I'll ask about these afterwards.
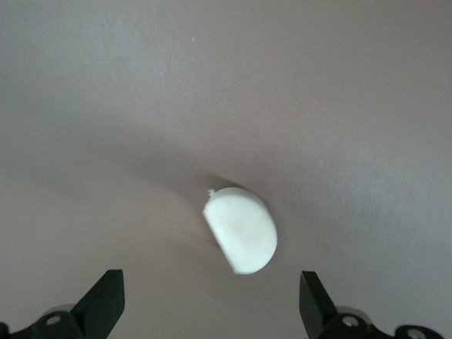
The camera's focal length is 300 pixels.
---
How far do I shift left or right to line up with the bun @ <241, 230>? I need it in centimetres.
Right: 1.8 cm
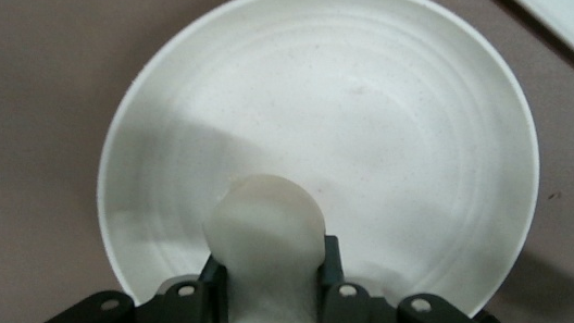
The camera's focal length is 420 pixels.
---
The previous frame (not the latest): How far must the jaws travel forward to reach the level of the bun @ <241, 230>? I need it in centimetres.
6.0 cm
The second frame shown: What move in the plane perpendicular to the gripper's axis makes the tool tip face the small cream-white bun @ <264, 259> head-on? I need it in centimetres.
Left: 0.2 cm, up: 1.9 cm
